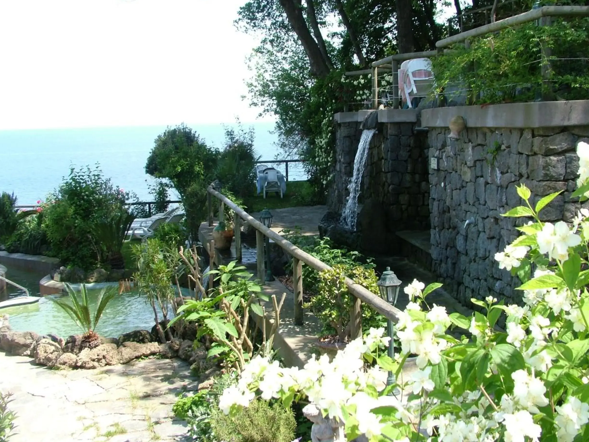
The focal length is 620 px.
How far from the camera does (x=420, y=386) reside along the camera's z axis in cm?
142

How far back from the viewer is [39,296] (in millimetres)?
10324

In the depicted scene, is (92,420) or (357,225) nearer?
(92,420)

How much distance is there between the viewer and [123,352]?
6132 millimetres

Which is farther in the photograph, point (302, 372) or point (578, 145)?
point (302, 372)

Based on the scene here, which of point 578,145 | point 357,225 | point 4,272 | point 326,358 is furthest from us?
point 4,272

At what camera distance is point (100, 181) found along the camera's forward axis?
12.6m

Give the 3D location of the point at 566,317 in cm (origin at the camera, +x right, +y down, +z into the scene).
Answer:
(65, 23, 147)

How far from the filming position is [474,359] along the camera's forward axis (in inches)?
52.1

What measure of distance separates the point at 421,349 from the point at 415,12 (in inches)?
520

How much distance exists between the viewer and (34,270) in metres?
11.9

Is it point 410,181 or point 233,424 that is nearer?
point 233,424

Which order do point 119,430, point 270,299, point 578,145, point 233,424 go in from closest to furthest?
point 578,145 < point 233,424 < point 119,430 < point 270,299

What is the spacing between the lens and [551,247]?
4.22 ft

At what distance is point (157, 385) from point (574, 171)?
3.71 meters

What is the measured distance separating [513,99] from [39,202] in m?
11.8

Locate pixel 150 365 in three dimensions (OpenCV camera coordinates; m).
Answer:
(-1.36, 1.37, 5.94)

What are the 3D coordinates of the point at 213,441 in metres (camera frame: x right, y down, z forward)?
(-0.47, 1.29, 3.68)

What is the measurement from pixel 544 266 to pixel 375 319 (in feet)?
8.27

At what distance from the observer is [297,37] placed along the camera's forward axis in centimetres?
1585

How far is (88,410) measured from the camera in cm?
485

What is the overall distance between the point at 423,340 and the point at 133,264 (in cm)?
1031

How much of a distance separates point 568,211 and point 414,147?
4.74 meters
